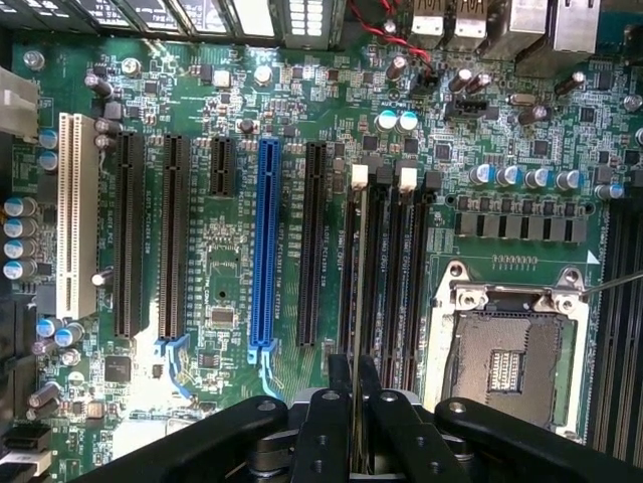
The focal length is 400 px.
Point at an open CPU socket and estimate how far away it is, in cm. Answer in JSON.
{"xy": [508, 356], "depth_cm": 18.7}
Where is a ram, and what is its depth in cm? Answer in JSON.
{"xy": [355, 301], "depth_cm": 18.4}
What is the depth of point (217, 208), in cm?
18.0
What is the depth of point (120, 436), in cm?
18.4
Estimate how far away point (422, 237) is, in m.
0.181
